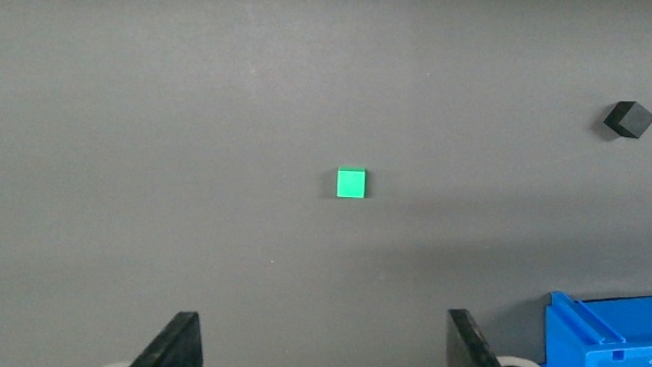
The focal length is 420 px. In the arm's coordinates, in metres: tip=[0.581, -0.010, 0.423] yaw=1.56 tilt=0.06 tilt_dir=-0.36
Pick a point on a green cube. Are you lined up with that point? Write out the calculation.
Green cube: at (351, 184)
Going straight down, the gripper lands at: (350, 181)
Offset right in the picture ≈ 0.000 m
Offset up in the picture ≈ -0.004 m
Picture right, in the arm's axes = (cos(yaw), sin(yaw)) = (cos(1.56), sin(1.56)) = (0.011, 1.000)
Picture up, in the arm's axes = (-sin(yaw), cos(yaw)) = (-1.000, 0.011)
Move = offset right * picture right + offset up * picture up = 0.000 * (0.011, 1.000) + (-0.004) * (-1.000, 0.011) = (0.004, 0.000) m
Goal = tip + move = (0.581, -0.010) + (0.004, 0.000) = (0.585, -0.010) m
Distance to move = sqrt(0.004^2 + 0.000^2) = 0.004 m
Lined up (within 0.02 m)? 0.004 < 0.02, so yes
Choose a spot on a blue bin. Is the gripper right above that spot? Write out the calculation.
Blue bin: at (609, 343)
Going straight down, the gripper lands at: (350, 181)
Offset right in the picture ≈ 0.285 m
Offset up in the picture ≈ -0.166 m
Picture right, in the arm's axes = (cos(yaw), sin(yaw)) = (cos(1.56), sin(1.56)) = (0.011, 1.000)
Picture up, in the arm's axes = (-sin(yaw), cos(yaw)) = (-1.000, 0.011)
Move = offset right * picture right + offset up * picture up = 0.285 * (0.011, 1.000) + (-0.166) * (-1.000, 0.011) = (0.169, 0.283) m
Goal = tip + move = (0.581, -0.010) + (0.169, 0.283) = (0.750, 0.273) m
Distance to move = sqrt(0.169^2 + 0.283^2) = 0.330 m
Lined up (within 0.02 m)? 0.330 >= 0.02, so no
